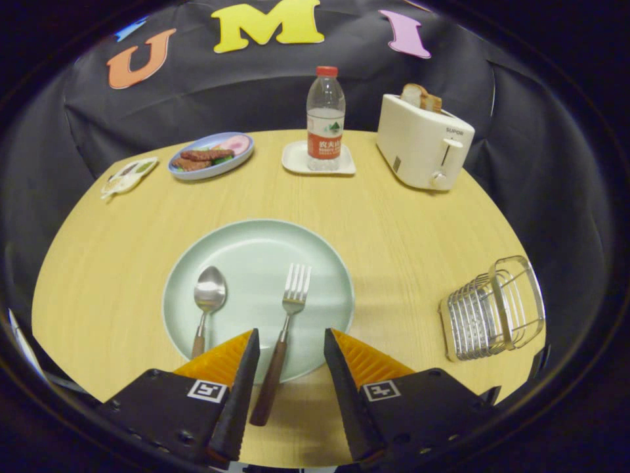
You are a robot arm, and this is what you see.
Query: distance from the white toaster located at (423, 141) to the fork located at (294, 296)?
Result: About 0.320 m
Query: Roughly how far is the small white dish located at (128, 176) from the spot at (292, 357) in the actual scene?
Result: About 0.608 m
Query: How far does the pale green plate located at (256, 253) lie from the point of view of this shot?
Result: About 0.252 m
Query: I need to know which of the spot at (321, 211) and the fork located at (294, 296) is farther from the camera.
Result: The spot at (321, 211)
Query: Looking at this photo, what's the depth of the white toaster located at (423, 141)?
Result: About 0.271 m
